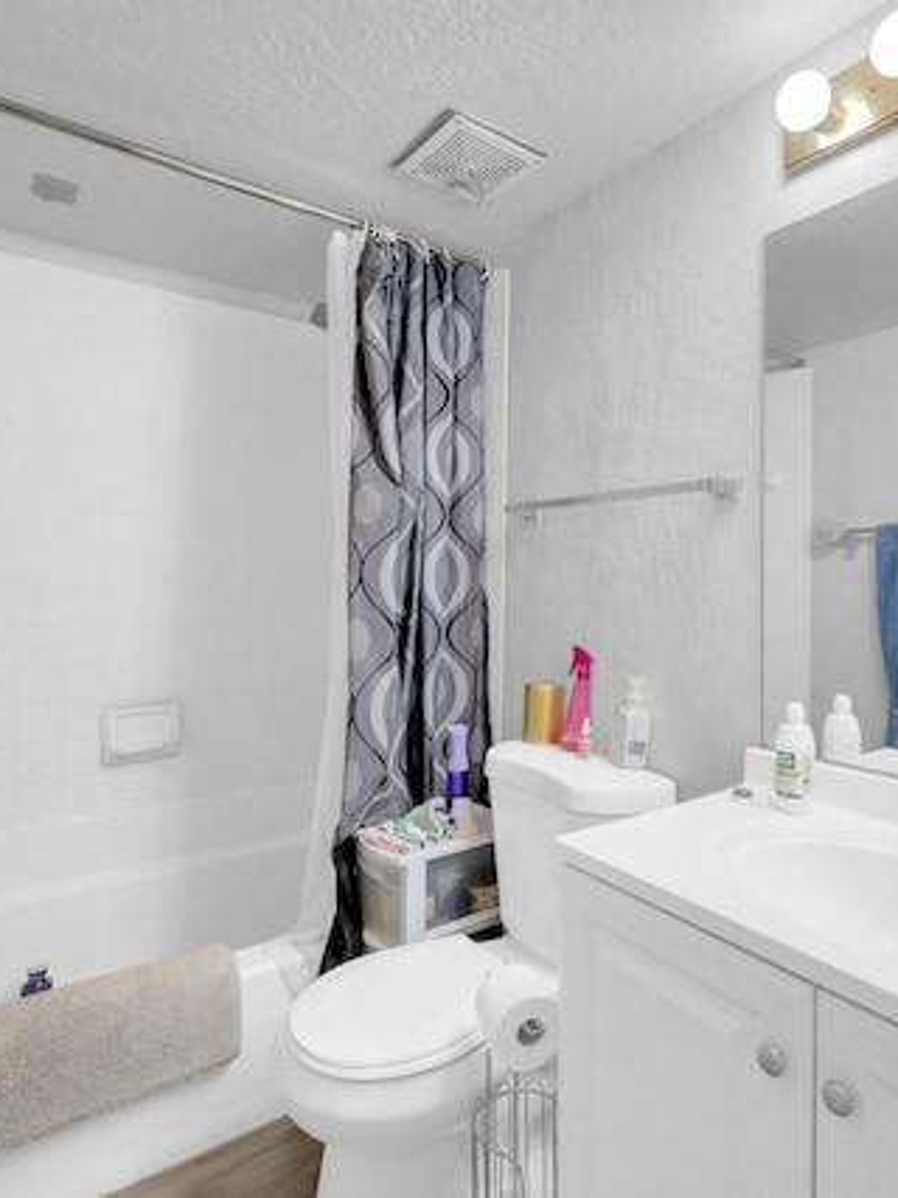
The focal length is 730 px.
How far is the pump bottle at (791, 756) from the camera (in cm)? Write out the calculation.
Edges: (795, 701), (793, 811)
Physical size ≈ 18.8 cm
Apparent size = √((795 - 793)² + (811 - 701)²) = 110 px
Depth = focal length · physical size / apparent size = 730 · 18.8 / 110 = 124.8 cm
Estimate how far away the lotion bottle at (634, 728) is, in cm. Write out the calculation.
Edges: (638, 676), (628, 769)
Physical size ≈ 20.4 cm
Apparent size = √((638 - 628)² + (769 - 676)²) = 94 px
Depth = focal length · physical size / apparent size = 730 · 20.4 / 94 = 158.4 cm
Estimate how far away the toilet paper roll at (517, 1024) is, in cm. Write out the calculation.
Edges: (517, 962), (517, 1073)
Physical size ≈ 17.7 cm
Apparent size = 1073 - 962 = 111 px
Depth = focal length · physical size / apparent size = 730 · 17.7 / 111 = 116.4 cm
